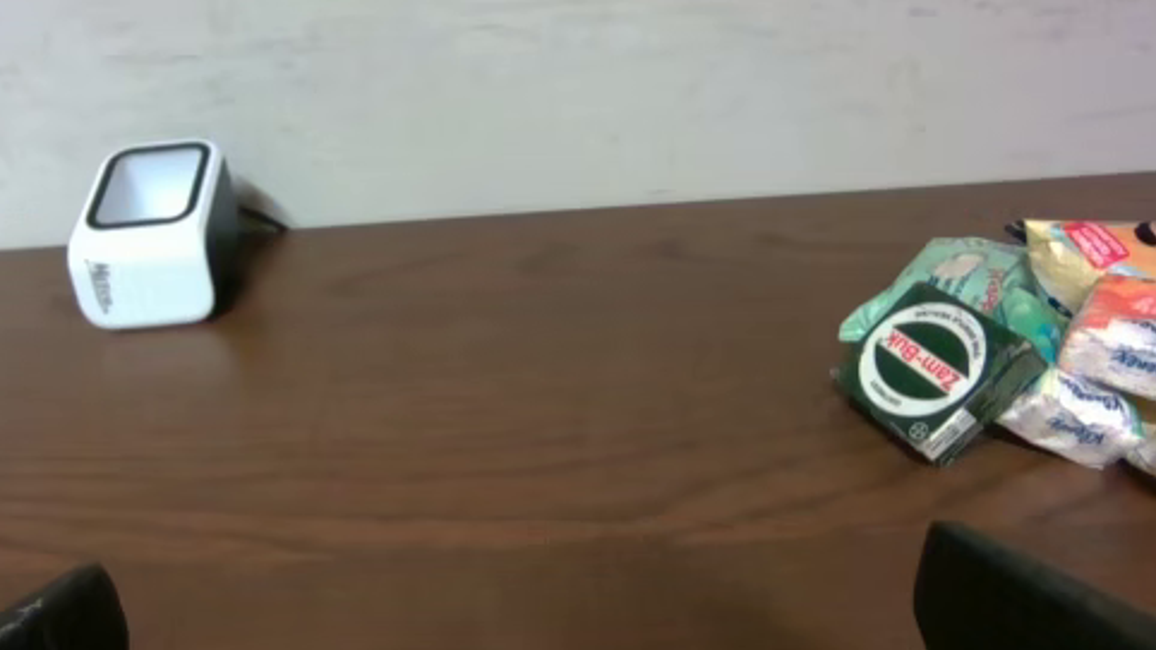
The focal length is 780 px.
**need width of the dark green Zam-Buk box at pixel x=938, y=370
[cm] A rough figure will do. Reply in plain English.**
The physical width of the dark green Zam-Buk box at pixel x=938, y=370 comes out to 6 cm.

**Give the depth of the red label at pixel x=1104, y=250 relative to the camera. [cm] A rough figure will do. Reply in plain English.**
The camera is separated from the red label at pixel x=1104, y=250 by 36 cm.

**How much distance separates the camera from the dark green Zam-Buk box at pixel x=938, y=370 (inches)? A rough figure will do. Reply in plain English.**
The dark green Zam-Buk box at pixel x=938, y=370 sits 13 in from the camera.

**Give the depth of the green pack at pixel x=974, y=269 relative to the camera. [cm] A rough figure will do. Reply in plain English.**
The depth of the green pack at pixel x=974, y=269 is 40 cm.

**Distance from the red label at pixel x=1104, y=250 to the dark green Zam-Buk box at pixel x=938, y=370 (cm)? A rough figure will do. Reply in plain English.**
The red label at pixel x=1104, y=250 lies at a distance from the dark green Zam-Buk box at pixel x=938, y=370 of about 11 cm.

